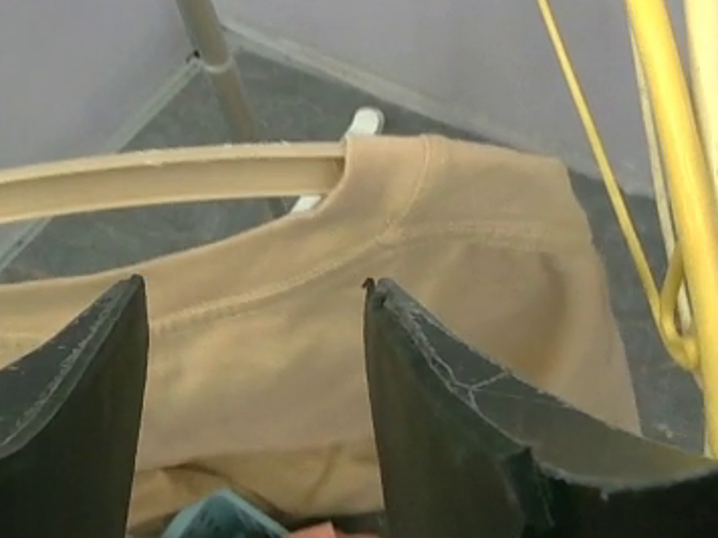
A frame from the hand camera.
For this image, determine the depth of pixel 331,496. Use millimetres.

606 mm

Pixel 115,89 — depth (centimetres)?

95.1 cm

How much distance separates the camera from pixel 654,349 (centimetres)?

69.0 cm

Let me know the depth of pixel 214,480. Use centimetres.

57.8 cm

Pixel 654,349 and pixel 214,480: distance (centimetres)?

37.7 cm

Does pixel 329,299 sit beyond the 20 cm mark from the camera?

yep

